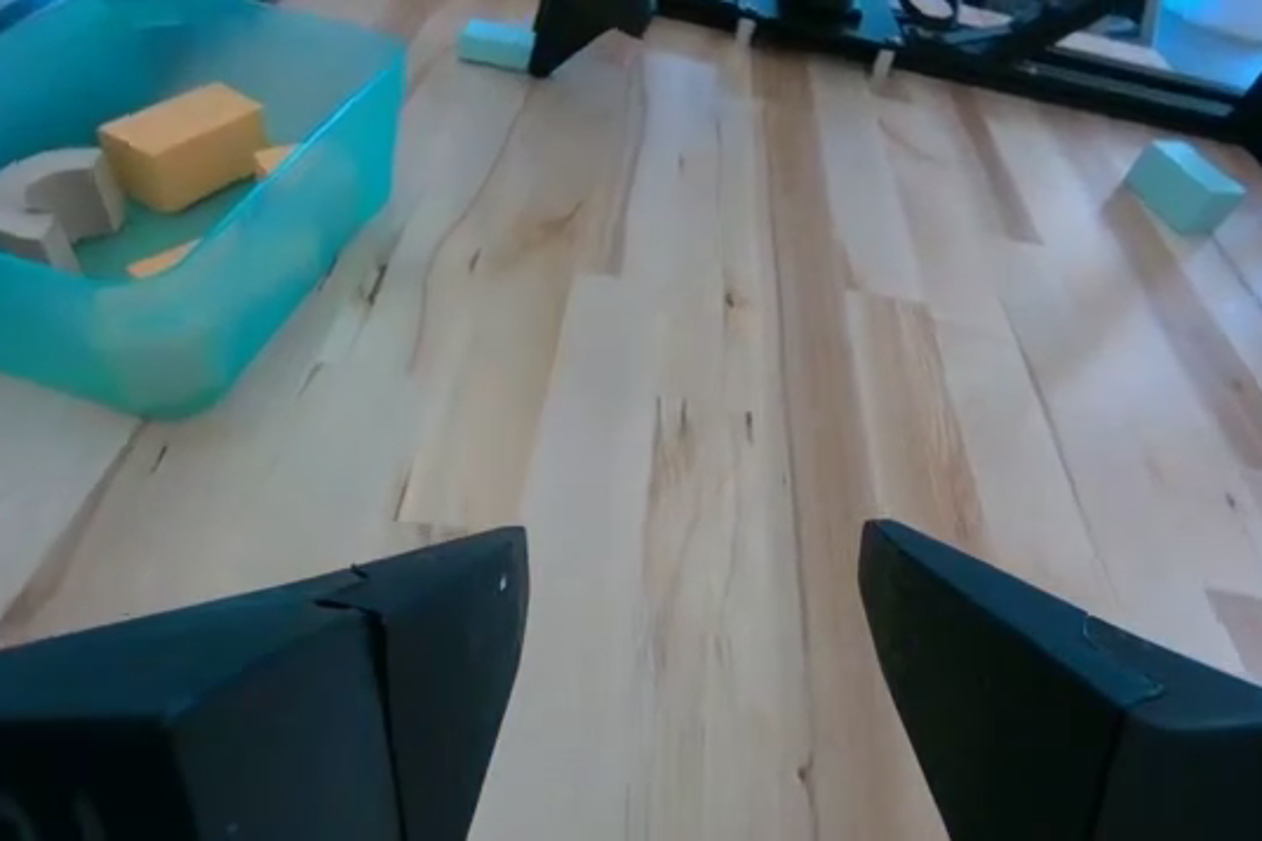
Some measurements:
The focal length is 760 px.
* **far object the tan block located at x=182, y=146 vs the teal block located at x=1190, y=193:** the teal block
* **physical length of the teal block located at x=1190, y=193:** 3 inches
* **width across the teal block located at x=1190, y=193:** 2 inches
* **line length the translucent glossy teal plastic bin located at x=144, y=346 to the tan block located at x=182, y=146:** 5 inches
